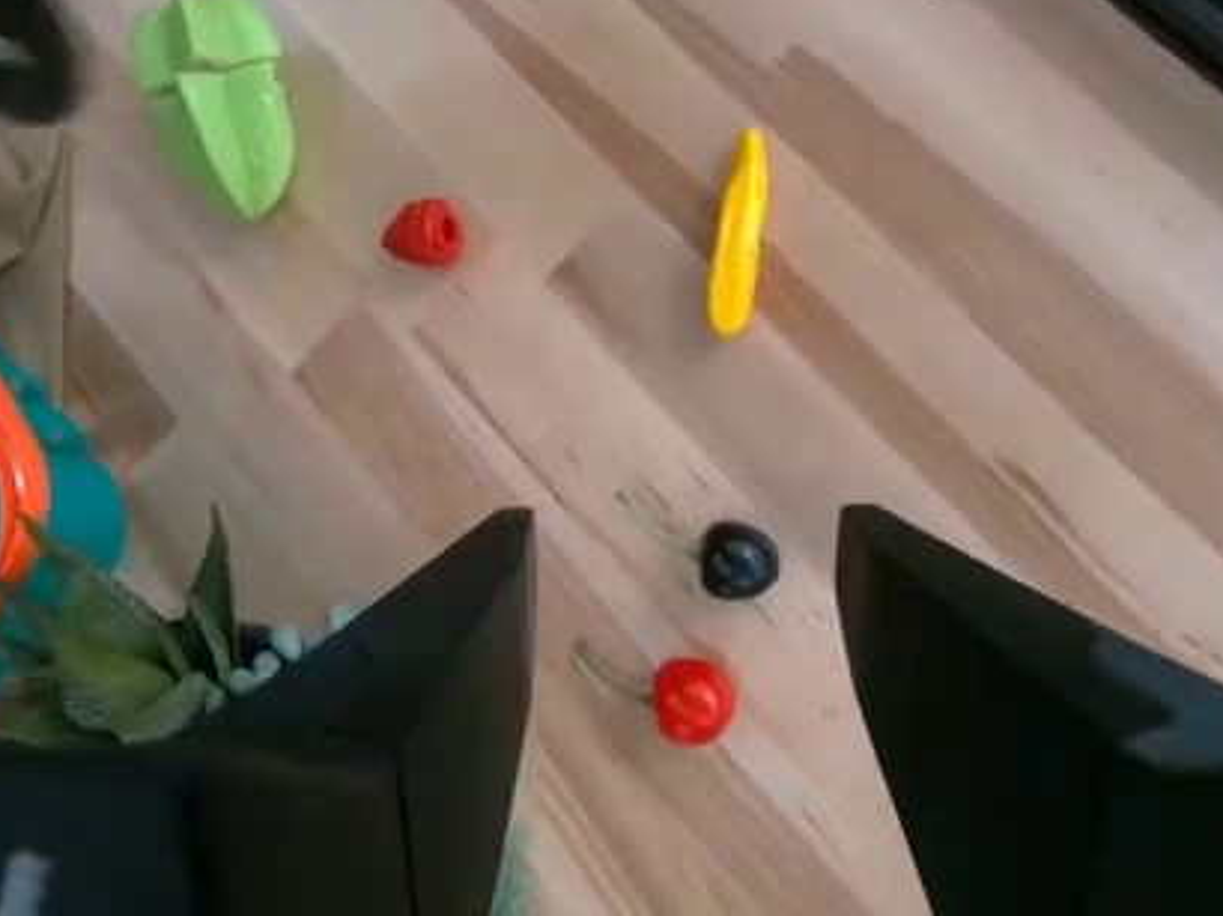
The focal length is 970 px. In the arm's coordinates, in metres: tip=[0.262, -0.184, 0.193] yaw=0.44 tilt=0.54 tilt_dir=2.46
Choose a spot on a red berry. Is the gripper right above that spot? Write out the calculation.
Red berry: at (696, 702)
Spot straight below the gripper: (804, 517)
Offset right in the picture ~ -0.033 m
Offset up in the picture ~ -0.055 m
Picture right, in the arm's axes = (cos(yaw), sin(yaw)) = (cos(0.44), sin(0.44)) = (0.905, 0.426)
Picture up, in the arm's axes = (-sin(yaw), cos(yaw)) = (-0.426, 0.905)
Move = offset right * picture right + offset up * picture up = -0.033 * (0.905, 0.426) + (-0.055) * (-0.426, 0.905) = (-0.006, -0.064) m
Target = tip + move = (0.262, -0.184) + (-0.006, -0.064) = (0.256, -0.248) m
Length of the move = sqrt((-0.006)**2 + (-0.064)**2) = 0.064 m
Lined up (within 0.02 m)? 0.064 >= 0.02, so no
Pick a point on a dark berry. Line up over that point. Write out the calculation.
Dark berry: at (738, 547)
Spot straight below the gripper: (804, 517)
Offset right in the picture ~ -0.018 m
Offset up in the picture ~ -0.008 m
Picture right, in the arm's axes = (cos(yaw), sin(yaw)) = (cos(0.44), sin(0.44)) = (0.905, 0.426)
Picture up, in the arm's axes = (-sin(yaw), cos(yaw)) = (-0.426, 0.905)
Move = offset right * picture right + offset up * picture up = -0.018 * (0.905, 0.426) + (-0.008) * (-0.426, 0.905) = (-0.013, -0.015) m
Target = tip + move = (0.262, -0.184) + (-0.013, -0.015) = (0.249, -0.199) m
Length of the move = sqrt((-0.013)**2 + (-0.015)**2) = 0.01985 m
Lined up already (within 0.02 m)? 0.01985 < 0.02, so yes
